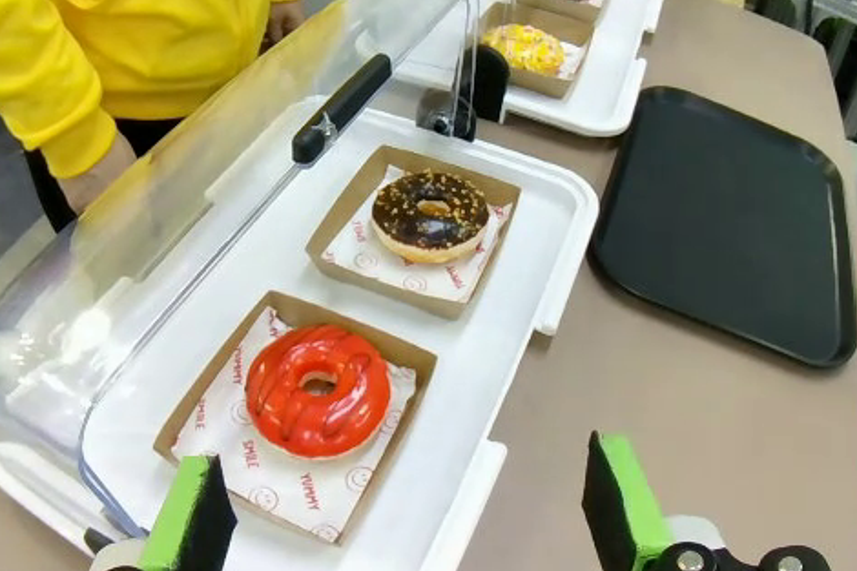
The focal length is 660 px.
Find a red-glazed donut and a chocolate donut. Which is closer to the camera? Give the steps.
Red-glazed donut: at (305, 424), depth ≈ 38.9 cm
Chocolate donut: at (431, 216), depth ≈ 52.2 cm
Compare the depths: 38.9 < 52.2
Closer: red-glazed donut
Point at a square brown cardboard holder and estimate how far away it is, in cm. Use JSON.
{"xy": [498, 192], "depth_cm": 55.4}
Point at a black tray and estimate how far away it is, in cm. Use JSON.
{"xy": [722, 223], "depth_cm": 56.5}
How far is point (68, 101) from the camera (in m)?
0.565
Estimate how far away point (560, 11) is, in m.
0.805
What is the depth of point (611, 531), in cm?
11.8
